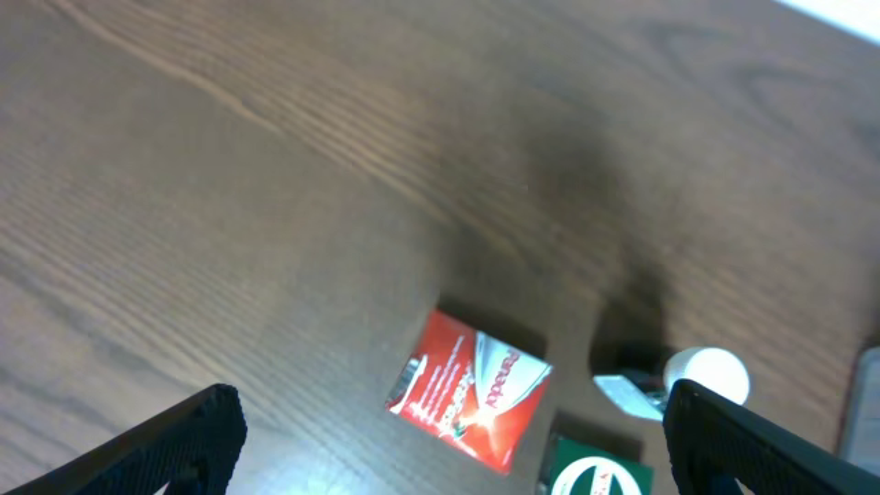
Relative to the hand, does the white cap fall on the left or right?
In the photo, the white cap is found to the right of the gripper.

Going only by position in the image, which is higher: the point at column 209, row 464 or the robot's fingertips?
The robot's fingertips are higher in the image.

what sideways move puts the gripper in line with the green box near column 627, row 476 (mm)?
Compared with the fingertips, the green box sits off to the side by 114 mm right.

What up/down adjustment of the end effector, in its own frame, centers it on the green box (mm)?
According to the wrist camera, the green box sits relative to the claw's center line at 172 mm down.

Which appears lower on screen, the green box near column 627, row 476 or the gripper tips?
The green box near column 627, row 476 is lower in the photo.

